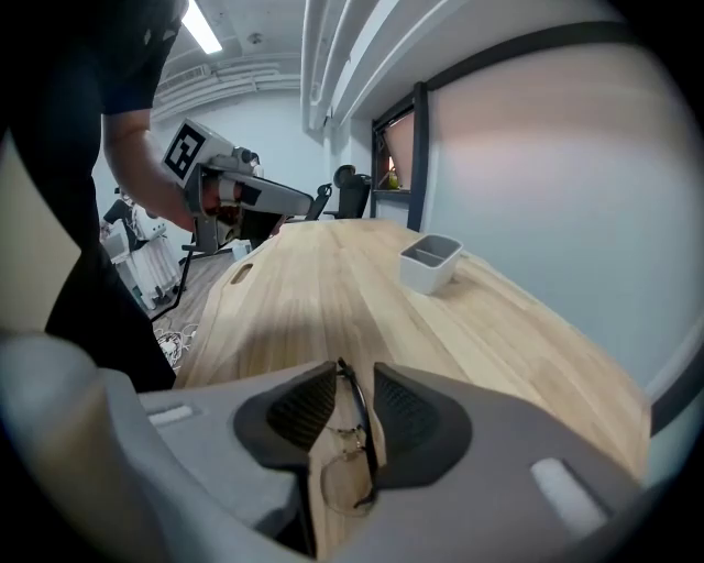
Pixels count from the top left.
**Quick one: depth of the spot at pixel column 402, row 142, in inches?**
About 51.2 inches.

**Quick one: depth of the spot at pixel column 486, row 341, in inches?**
About 8.0 inches.

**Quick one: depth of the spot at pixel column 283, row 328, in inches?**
About 9.3 inches.

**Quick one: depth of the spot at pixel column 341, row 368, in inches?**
About 7.1 inches.

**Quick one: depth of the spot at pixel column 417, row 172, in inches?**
About 41.1 inches.

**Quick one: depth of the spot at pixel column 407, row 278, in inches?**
About 13.0 inches.

